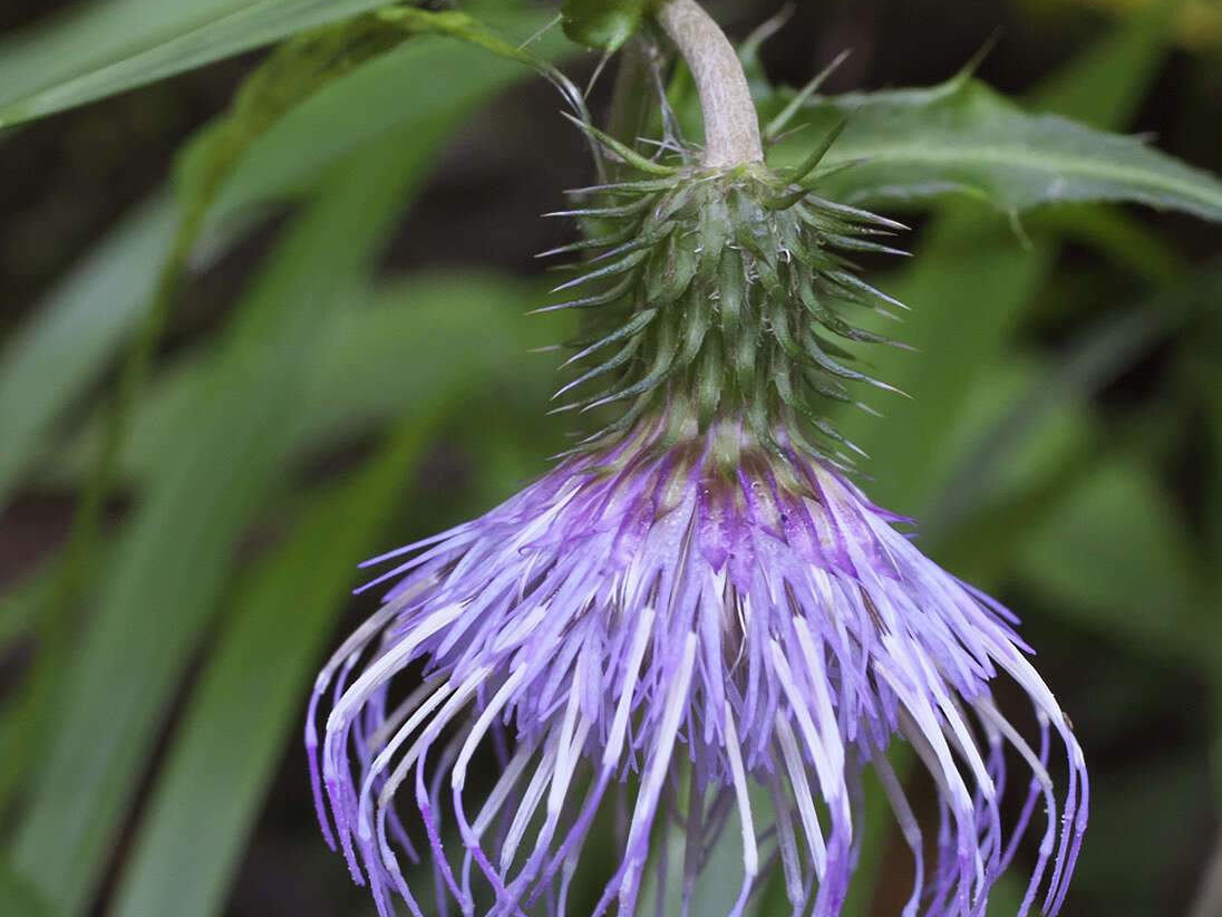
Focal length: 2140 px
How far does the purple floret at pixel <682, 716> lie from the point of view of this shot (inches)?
The range from the camera to the purple floret at pixel <682, 716> is 3.9 in.
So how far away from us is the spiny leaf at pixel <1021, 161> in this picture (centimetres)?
In this image, the depth of the spiny leaf at pixel <1021, 161> is roughly 12.0 cm.
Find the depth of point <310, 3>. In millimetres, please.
Point <310, 3> has a depth from the camera of 116 mm.
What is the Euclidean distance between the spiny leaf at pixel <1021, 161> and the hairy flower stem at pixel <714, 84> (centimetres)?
The real-world distance between the spiny leaf at pixel <1021, 161> and the hairy flower stem at pixel <714, 84> is approximately 2.5 cm.
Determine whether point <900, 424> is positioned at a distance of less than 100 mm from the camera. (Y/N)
N
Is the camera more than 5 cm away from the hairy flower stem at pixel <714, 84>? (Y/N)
Y
